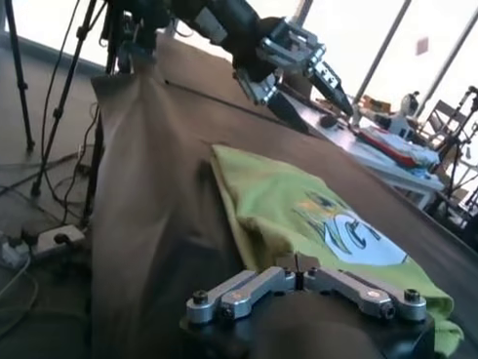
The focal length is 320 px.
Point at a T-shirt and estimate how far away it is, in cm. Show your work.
Location: (290, 217)
Endpoints: (221, 195), (447, 294)
Size in pixels = sqrt((447 - 221)^2 + (294 - 195)^2) = 247 px
True size ≈ 24.0 cm
Distance from the camera = focal length * true size / size in pixels = 320 * 24.0 / 247 = 31.1 cm
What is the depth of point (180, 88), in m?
0.75
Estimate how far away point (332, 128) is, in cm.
122.2
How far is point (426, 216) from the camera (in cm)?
67.8
